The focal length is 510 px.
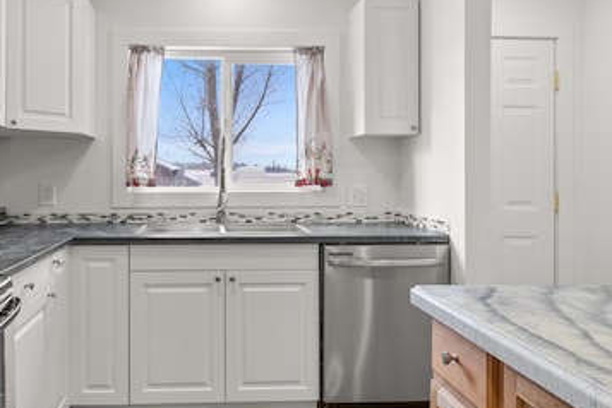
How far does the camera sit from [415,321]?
2606 mm

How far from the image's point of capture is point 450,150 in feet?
8.44

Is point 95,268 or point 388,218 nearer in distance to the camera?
point 95,268

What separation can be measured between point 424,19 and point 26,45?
208 cm

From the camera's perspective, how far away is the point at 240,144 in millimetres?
3096

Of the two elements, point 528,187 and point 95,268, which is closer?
point 95,268

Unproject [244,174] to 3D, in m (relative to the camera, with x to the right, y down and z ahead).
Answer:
(-0.39, -0.19, 3.11)

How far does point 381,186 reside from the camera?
3.22 meters

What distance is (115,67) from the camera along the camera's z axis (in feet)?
9.24

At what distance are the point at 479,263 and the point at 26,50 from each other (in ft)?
7.82

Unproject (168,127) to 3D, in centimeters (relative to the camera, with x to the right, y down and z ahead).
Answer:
(-85, -47, 300)

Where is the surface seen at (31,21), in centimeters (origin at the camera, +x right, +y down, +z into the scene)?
(-137, -91, 228)

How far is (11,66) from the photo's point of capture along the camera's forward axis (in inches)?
87.4

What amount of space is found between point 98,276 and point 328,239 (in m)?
1.11

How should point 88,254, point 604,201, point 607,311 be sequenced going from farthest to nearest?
point 604,201
point 88,254
point 607,311

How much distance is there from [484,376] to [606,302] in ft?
1.14

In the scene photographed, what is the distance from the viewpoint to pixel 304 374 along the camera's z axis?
255 cm

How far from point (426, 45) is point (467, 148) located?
71 cm

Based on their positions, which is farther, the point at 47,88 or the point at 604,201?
the point at 604,201

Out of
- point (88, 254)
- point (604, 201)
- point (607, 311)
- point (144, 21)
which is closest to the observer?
point (607, 311)

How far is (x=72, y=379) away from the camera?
7.53 feet

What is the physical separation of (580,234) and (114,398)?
294 centimetres

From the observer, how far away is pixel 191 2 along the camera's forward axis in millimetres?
2916
